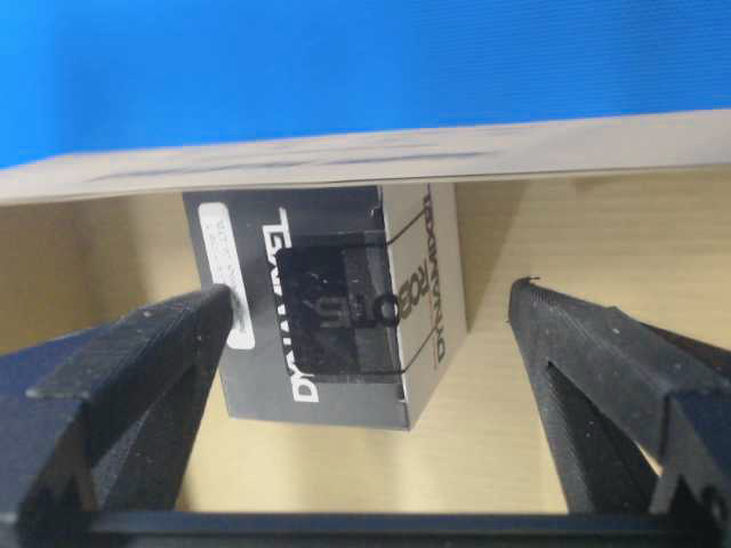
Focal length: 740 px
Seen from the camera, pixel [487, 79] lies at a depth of 18.2 centimeters.
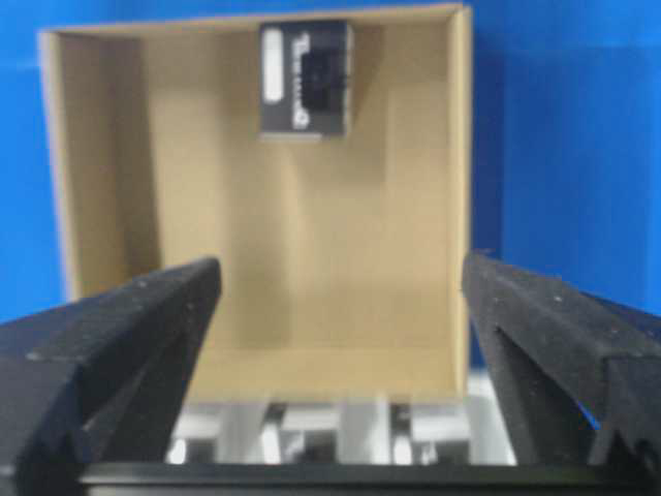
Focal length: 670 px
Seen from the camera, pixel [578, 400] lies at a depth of 10.7 centimeters.
